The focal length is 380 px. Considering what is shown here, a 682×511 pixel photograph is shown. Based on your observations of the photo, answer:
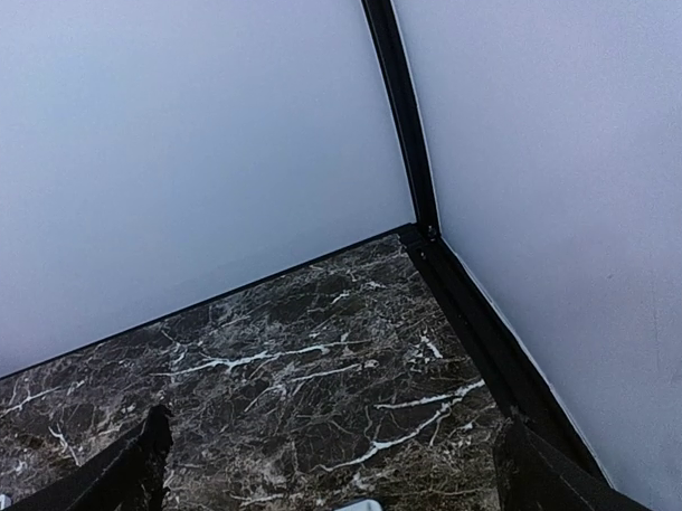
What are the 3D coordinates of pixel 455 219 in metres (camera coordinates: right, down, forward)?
(0.161, -0.050, 0.521)

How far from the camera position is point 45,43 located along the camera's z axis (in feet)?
1.146

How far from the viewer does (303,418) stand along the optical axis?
393 mm

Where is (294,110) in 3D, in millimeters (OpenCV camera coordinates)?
(-63, -198, 495)

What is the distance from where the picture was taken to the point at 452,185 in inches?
19.25

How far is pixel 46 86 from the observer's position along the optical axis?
0.382 m

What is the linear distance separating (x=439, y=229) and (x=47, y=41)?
65.5 centimetres

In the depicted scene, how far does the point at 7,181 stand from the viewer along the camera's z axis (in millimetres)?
431

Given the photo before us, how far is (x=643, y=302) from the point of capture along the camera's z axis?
18.9 centimetres

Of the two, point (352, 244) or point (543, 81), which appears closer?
point (543, 81)

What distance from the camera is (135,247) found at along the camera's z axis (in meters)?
0.547

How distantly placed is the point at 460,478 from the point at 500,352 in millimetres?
152

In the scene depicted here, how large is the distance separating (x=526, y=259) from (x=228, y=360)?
0.387 metres

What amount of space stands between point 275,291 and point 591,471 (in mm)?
477

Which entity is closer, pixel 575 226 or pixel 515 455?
pixel 515 455

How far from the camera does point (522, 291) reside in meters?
0.371

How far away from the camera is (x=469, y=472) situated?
0.298 meters

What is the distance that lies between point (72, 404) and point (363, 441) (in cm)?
49.0

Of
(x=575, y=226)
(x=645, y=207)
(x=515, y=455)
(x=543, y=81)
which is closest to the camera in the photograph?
(x=515, y=455)

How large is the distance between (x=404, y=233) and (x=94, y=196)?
48.7cm

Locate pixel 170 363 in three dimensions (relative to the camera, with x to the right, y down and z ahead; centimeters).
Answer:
(-25.1, 16.1, 51.2)

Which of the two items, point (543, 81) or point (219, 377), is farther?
point (219, 377)

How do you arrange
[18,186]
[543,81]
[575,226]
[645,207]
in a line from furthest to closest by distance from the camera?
[18,186]
[575,226]
[543,81]
[645,207]
